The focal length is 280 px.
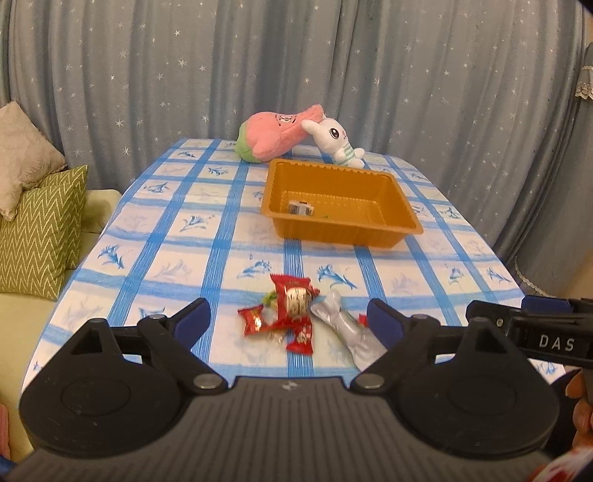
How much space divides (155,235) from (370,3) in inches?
36.15

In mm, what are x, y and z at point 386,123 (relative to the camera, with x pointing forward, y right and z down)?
(914, 355, -405)

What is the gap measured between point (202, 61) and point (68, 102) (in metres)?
0.59

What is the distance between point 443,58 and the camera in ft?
2.40

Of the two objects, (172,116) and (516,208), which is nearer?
(172,116)

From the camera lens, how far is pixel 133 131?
0.85 m

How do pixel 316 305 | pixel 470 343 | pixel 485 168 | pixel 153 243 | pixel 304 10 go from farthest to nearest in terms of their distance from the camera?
pixel 485 168 → pixel 304 10 → pixel 153 243 → pixel 316 305 → pixel 470 343

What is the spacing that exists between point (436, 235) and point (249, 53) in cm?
76.0

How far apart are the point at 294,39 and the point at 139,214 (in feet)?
2.37

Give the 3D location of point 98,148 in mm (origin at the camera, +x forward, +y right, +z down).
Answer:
(901, -783, -352)

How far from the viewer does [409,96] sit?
84.4 centimetres

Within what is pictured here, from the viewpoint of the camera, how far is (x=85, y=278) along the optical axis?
12.87 inches

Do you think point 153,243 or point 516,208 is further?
point 516,208

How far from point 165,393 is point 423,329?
81mm

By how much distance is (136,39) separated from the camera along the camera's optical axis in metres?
0.65

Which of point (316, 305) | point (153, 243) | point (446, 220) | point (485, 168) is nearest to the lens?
point (316, 305)

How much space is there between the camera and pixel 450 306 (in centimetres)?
37.1

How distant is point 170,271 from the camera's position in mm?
372

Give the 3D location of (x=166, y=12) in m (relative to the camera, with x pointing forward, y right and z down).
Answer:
(0.609, -0.395, -0.718)

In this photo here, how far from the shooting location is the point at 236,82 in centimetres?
79.4

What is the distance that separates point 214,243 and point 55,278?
62.0 centimetres

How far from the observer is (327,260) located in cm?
43.6

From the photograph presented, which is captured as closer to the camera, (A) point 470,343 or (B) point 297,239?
(A) point 470,343
